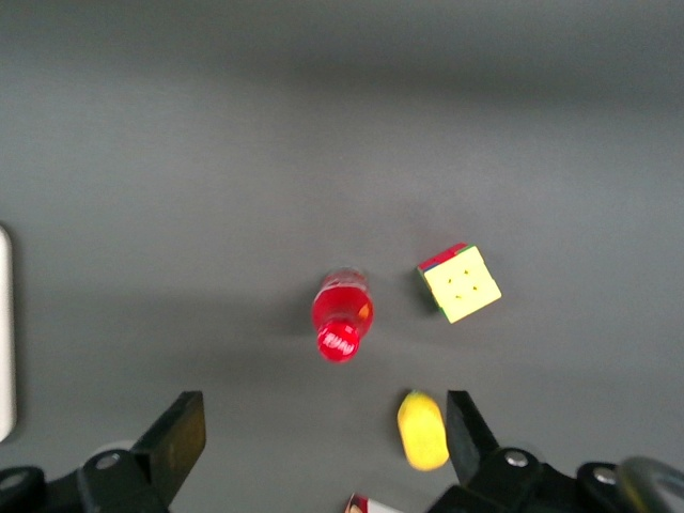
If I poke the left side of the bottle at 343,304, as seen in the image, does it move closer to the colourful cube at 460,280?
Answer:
yes
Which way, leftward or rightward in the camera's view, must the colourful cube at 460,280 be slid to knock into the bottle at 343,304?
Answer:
leftward
